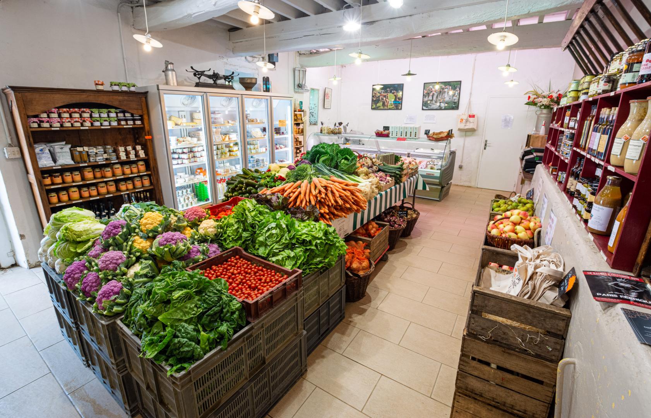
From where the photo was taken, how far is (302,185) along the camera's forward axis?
3.11 m

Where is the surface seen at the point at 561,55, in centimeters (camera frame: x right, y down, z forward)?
(543, -353, 705)

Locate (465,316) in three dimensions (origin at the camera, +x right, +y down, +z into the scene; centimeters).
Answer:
(143, 110, 314)

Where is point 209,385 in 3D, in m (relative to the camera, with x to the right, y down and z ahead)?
(-0.61, 0.92, 1.60)

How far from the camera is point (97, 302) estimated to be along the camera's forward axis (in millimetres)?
1809

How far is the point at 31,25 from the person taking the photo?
12.4 ft

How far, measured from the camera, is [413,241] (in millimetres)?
5000

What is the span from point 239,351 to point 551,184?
11.7 ft

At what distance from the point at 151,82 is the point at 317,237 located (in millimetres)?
4563

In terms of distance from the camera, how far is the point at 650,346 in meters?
1.03

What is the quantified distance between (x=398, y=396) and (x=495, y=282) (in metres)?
1.11

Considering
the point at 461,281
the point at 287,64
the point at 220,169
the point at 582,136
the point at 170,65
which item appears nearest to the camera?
the point at 582,136

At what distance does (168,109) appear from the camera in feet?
17.1

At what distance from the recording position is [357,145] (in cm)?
786

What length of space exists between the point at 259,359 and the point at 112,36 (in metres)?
5.15

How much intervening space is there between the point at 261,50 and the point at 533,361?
6.46 meters

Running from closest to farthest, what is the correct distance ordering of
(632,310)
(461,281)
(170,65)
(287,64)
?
(632,310) → (461,281) → (170,65) → (287,64)

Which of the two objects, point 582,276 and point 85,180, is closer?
point 582,276

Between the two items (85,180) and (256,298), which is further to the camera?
(85,180)

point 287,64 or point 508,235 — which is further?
point 287,64

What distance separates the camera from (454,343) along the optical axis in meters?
2.79

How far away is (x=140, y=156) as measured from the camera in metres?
4.69

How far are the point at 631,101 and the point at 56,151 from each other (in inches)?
218
